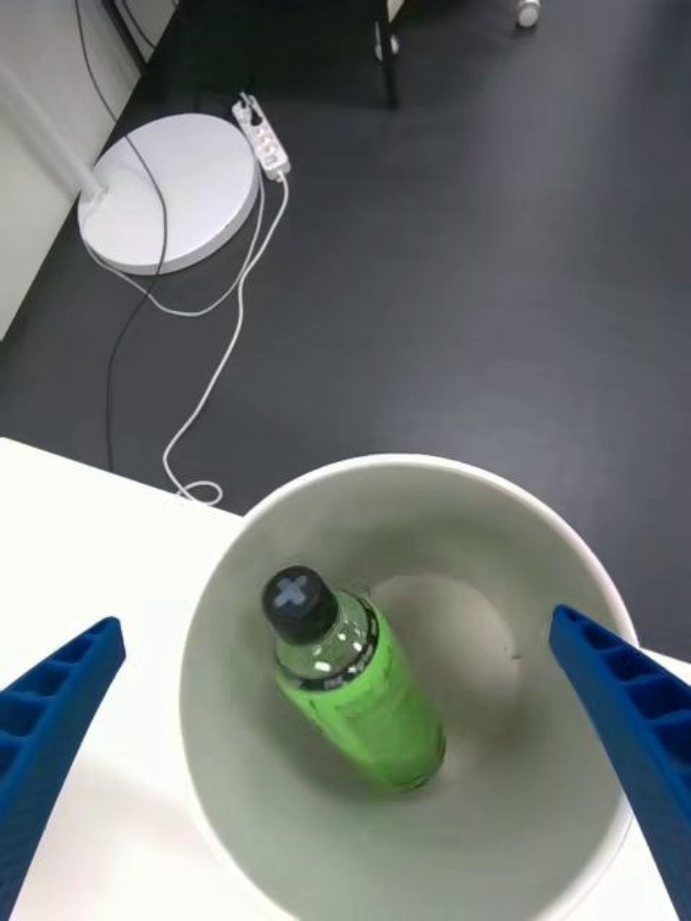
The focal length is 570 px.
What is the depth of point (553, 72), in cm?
154.7
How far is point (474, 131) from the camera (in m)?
1.537
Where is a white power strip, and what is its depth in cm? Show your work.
Pixel: (248, 112)
Edges: (249, 142), (272, 130)
Size in the image = √((272 - 249)² + (142 - 130)²) = 26 px
Actual size ≈ 7.6 cm
Depth = focal length · actual size / size in the image = 570 · 7.6 / 26 = 166.6 cm
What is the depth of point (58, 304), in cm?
165.1
